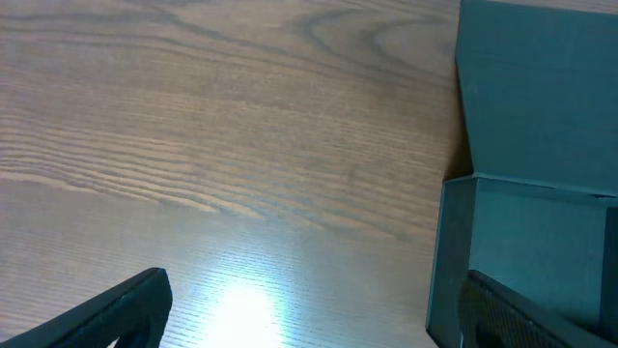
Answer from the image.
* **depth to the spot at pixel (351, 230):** 0.386 m
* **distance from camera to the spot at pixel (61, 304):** 0.388 m
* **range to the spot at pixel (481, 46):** 0.400 m
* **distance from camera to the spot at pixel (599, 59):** 0.396 m
